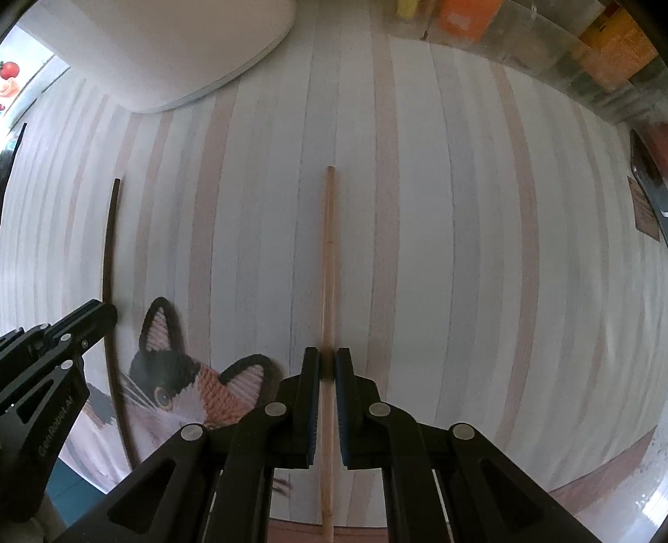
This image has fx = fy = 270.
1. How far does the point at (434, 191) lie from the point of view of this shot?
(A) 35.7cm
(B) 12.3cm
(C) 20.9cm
(B)
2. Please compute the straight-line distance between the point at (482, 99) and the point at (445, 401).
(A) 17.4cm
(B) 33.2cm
(A)
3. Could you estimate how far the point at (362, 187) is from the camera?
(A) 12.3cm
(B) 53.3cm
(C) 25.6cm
(A)
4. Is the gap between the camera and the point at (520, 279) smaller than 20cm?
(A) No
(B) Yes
(B)
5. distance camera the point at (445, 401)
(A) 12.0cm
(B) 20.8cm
(A)
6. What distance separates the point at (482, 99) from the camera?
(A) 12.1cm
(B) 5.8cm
(A)
